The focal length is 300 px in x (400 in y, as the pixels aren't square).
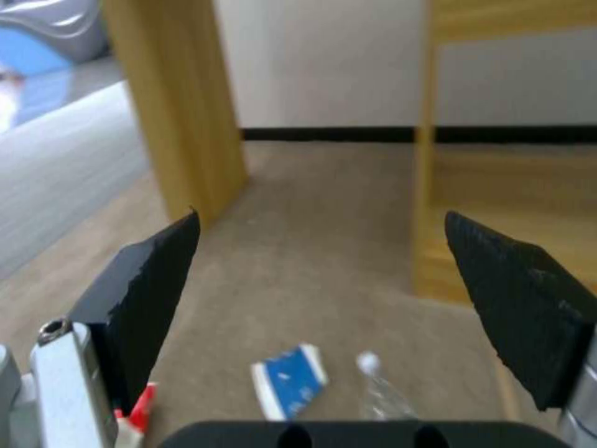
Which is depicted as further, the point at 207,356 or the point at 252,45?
the point at 252,45

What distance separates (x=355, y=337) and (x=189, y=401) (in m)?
0.336

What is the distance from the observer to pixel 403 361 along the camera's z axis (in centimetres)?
55.6

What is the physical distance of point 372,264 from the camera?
74.4 centimetres

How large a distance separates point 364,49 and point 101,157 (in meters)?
1.442

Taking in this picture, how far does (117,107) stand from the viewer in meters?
2.369

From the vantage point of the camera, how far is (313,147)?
50.48 inches

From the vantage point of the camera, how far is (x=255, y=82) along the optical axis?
4.386ft

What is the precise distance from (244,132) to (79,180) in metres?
0.823

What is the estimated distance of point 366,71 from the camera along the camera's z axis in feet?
3.713

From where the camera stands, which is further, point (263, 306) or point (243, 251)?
point (243, 251)

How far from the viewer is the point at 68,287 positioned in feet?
2.848

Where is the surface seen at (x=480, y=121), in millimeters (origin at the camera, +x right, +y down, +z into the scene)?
(635, -267, 1029)

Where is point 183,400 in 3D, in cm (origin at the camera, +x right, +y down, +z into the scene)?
(-22.1, 25.7, 57.1)

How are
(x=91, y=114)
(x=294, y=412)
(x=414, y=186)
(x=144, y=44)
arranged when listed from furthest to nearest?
(x=91, y=114)
(x=414, y=186)
(x=144, y=44)
(x=294, y=412)

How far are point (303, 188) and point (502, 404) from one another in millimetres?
733

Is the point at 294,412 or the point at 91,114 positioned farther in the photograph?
the point at 91,114

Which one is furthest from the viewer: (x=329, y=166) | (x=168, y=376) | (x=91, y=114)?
(x=91, y=114)

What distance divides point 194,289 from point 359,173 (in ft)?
2.079

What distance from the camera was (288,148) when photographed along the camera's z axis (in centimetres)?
132.2

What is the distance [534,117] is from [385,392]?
0.901m

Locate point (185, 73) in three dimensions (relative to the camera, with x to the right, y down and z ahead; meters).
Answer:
(-0.329, -0.325, 0.862)

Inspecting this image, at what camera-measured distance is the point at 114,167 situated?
1.491 metres
